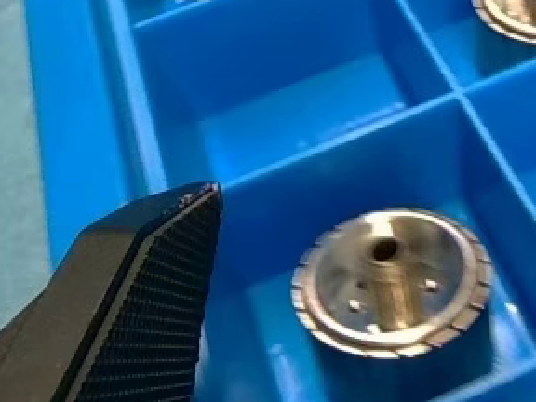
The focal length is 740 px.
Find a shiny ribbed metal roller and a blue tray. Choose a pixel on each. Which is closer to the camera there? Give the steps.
Shiny ribbed metal roller: at (393, 287), depth: about 12.8 cm
Blue tray: at (328, 88), depth: about 18.3 cm
Depths: 12.8 < 18.3
Closer to the camera: shiny ribbed metal roller
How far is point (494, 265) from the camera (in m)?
0.147
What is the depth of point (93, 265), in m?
0.076
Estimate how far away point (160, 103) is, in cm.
15.1
